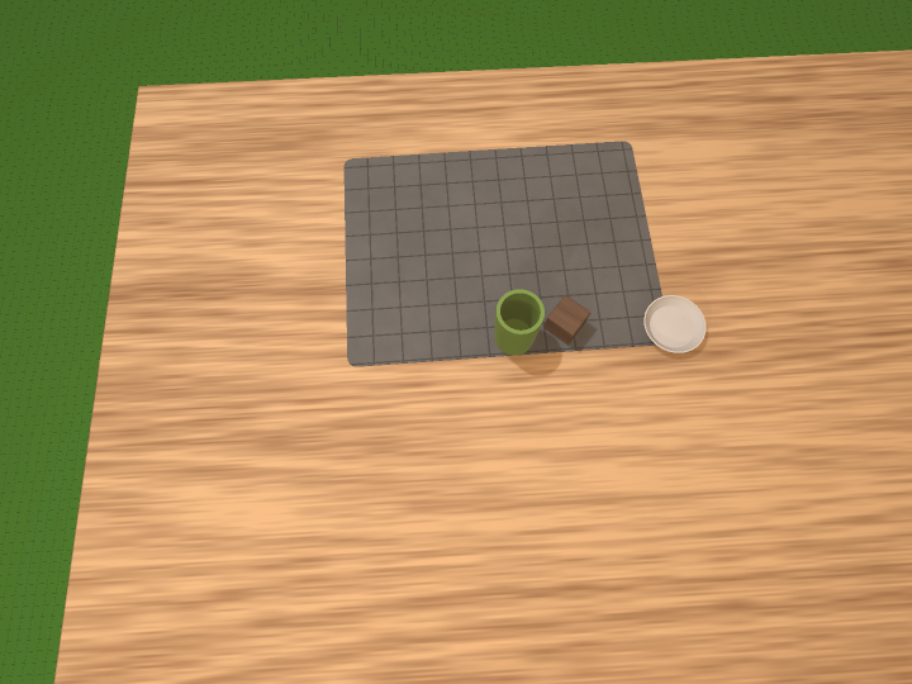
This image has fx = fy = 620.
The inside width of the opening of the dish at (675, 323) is 5.7 cm.
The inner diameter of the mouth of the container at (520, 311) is 3.5 cm.
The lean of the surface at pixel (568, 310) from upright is 90°.
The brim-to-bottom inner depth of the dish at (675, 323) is 0.8 cm.
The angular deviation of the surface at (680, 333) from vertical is 90°.
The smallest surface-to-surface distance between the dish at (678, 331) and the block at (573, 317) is 5.5 cm.
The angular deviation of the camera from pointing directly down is 19°.
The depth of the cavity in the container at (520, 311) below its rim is 5.8 cm.
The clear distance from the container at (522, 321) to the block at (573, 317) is 1.0 cm.
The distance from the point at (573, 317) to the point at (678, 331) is 11.0 cm.
